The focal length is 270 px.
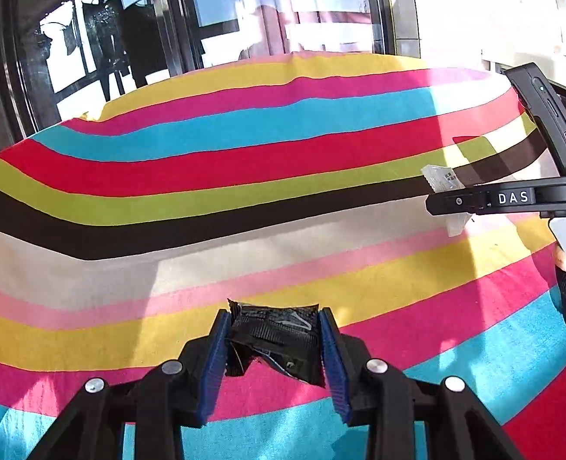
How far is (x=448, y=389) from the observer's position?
0.059 m

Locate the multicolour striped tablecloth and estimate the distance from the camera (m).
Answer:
[189, 160], 0.336 m

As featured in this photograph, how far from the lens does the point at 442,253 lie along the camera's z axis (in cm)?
20.2

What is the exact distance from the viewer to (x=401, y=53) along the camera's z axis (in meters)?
0.529

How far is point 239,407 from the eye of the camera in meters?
0.125

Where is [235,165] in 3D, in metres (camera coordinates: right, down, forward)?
(-0.061, -0.085, 0.340)

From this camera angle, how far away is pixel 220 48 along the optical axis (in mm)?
644

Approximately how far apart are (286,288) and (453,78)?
1.692ft

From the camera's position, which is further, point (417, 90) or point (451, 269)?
point (417, 90)

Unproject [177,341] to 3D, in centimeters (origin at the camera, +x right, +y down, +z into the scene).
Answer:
(-7.4, 7.7, 16.5)

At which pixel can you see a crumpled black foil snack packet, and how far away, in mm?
(274, 338), 102 mm

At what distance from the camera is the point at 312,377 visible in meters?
0.097

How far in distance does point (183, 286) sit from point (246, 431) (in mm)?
131

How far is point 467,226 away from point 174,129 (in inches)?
15.33

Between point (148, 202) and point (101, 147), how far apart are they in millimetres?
139

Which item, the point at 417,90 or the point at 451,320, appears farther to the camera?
the point at 417,90

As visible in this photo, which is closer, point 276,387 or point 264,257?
point 276,387

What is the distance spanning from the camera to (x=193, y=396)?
0.214 ft

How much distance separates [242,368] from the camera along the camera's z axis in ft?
0.340
